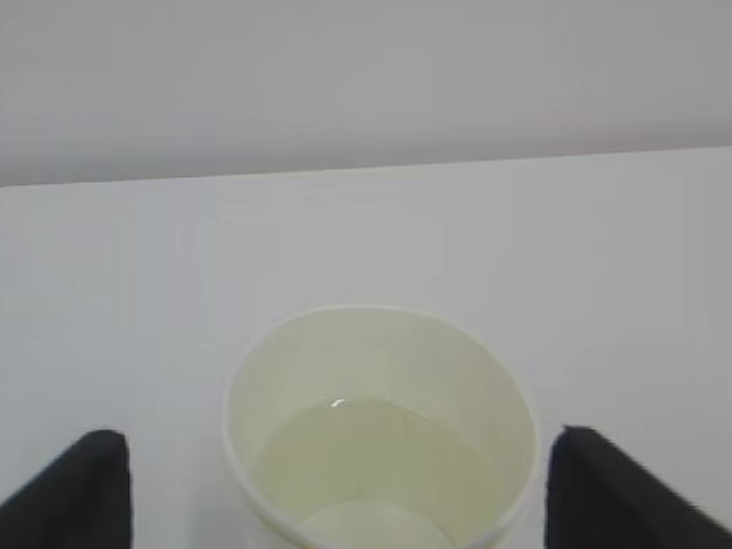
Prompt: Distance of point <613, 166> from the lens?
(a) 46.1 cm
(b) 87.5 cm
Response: a

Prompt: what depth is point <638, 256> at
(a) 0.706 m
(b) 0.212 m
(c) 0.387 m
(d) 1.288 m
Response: c

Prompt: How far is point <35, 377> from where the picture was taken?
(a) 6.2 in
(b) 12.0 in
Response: b

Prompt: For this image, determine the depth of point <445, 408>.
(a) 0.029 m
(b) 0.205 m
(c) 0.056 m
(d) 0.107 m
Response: b

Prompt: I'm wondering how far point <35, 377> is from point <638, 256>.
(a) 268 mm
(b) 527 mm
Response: a

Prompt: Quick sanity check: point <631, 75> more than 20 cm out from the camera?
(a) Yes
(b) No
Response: a

